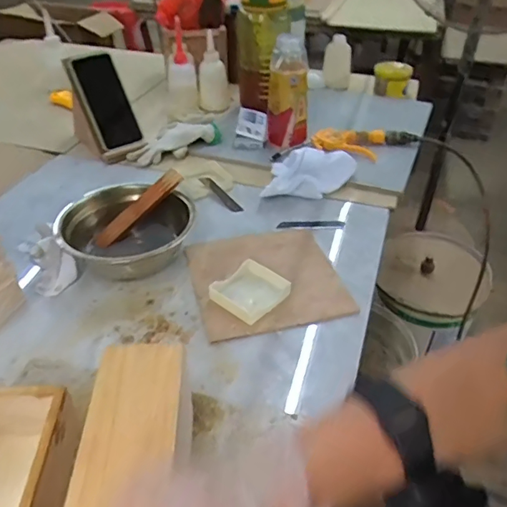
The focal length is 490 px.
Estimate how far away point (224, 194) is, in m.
0.788
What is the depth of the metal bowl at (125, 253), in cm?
65.5
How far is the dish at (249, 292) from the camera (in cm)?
59.9
